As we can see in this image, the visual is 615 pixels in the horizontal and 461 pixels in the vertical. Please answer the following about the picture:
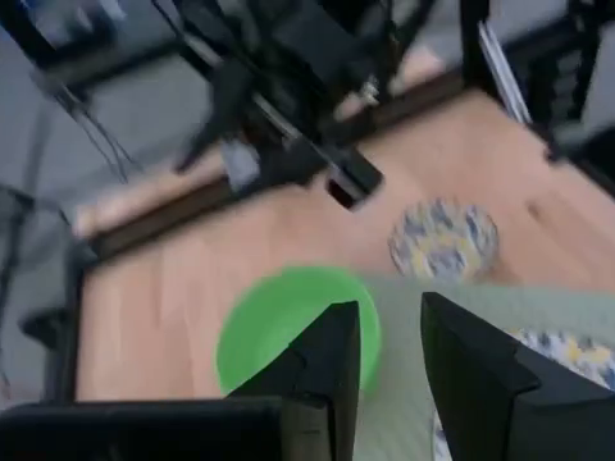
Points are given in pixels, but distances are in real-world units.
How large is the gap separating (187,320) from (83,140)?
2574 mm

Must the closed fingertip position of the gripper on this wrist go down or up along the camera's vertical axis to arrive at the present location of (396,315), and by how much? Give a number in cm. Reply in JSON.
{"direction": "down", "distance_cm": 4.9}

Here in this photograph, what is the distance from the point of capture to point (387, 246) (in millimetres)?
546

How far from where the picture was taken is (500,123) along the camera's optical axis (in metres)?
0.618

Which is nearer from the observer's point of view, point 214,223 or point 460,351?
point 460,351

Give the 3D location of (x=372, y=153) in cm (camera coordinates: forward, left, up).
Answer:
(66.6, -10.6, 12.5)

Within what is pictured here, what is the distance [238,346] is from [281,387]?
0.836 ft

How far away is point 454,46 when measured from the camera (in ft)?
2.371

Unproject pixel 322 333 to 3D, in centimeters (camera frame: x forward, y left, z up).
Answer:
(8.0, -0.3, -2.0)

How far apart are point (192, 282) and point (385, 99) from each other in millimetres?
417

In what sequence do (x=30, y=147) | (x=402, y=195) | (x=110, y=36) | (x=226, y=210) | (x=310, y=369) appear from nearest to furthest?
(x=310, y=369) < (x=402, y=195) < (x=226, y=210) < (x=110, y=36) < (x=30, y=147)

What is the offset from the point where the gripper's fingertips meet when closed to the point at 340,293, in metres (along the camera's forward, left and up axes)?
(0.221, -0.006, -0.030)

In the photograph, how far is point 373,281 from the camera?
359 mm

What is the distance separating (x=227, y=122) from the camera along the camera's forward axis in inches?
11.53

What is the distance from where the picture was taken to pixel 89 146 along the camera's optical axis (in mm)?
2653

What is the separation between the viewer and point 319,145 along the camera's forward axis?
303mm

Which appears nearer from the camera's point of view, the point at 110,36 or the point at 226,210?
the point at 226,210

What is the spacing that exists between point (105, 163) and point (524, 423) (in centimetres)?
273.1

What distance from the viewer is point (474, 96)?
0.675 metres

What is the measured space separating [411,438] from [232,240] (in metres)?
0.432

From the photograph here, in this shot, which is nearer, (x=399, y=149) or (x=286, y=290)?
(x=286, y=290)

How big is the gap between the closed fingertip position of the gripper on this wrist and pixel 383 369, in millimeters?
220

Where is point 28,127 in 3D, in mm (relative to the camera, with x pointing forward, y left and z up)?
(3081, 1939, 722)

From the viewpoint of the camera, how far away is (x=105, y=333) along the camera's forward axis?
605 mm

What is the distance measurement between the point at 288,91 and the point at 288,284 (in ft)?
0.474

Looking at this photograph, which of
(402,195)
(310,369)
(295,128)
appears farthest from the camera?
(402,195)

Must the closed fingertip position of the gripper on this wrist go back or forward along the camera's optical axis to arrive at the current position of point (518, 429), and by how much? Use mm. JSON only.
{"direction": "back", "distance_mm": 55}
